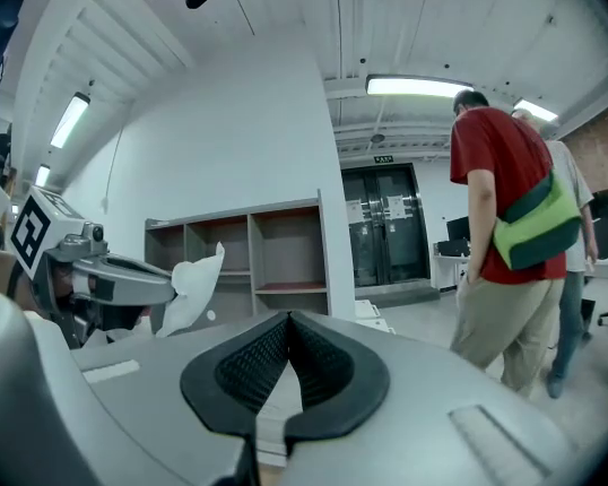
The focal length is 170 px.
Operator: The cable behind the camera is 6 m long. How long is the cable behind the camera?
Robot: 6 m
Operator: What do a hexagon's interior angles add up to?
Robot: The interior angles of a hexagon add up to 720 degrees.
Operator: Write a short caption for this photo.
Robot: A gripper's-eye view of a lab with people standing nearby.
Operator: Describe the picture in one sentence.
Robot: A wide-angle view past dark gripper jaws shows a white-walled room with empty shelves, another robotic device on the left and two people standing on the right.
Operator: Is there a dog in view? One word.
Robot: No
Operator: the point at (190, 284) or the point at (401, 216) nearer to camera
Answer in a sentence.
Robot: It looks like the point at (190, 284) is nearer.
